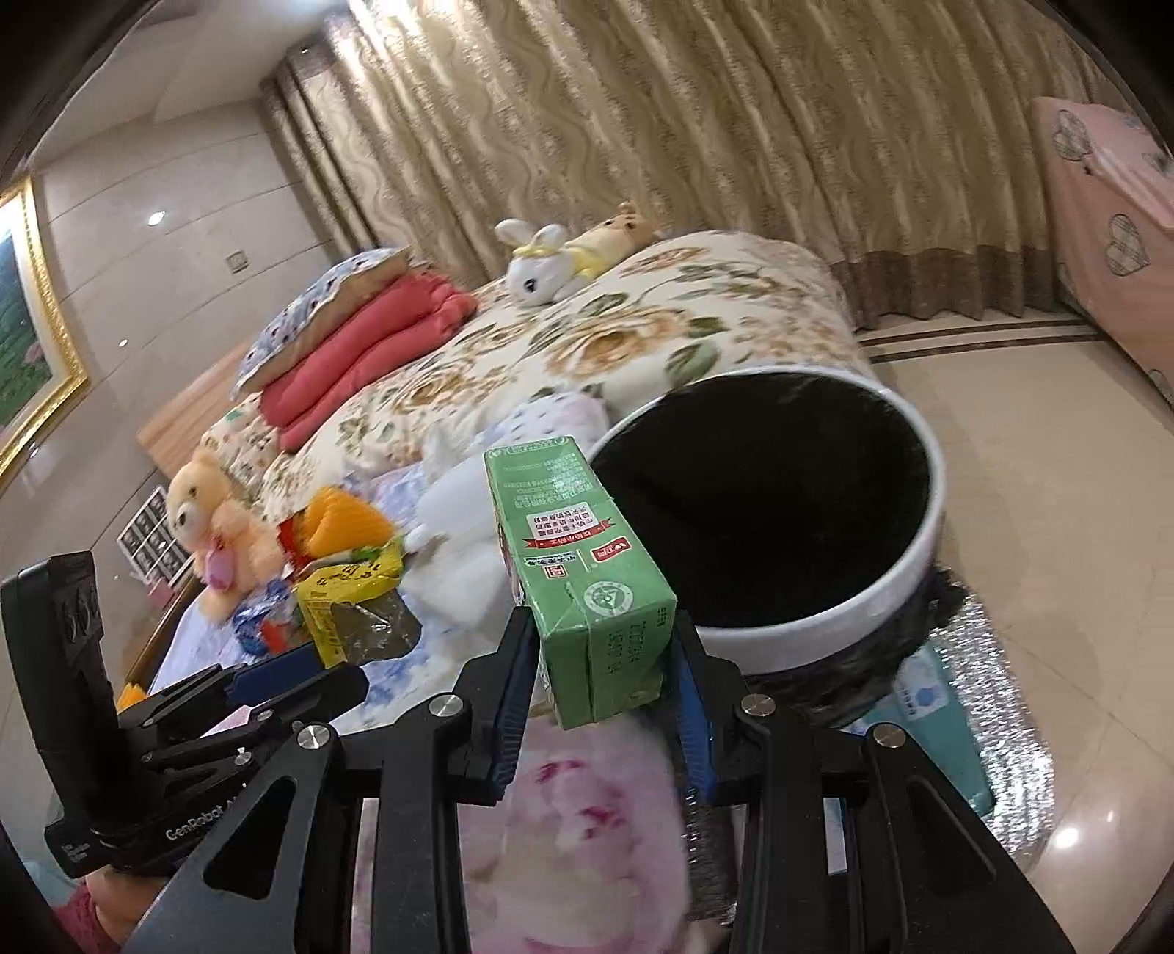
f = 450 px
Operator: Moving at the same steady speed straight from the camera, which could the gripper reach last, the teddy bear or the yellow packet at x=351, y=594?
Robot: The teddy bear.
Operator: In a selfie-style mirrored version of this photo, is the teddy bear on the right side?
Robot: Yes.
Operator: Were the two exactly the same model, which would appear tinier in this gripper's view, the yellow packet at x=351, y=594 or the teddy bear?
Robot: The teddy bear.
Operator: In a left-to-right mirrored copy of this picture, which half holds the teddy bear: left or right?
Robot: Right.
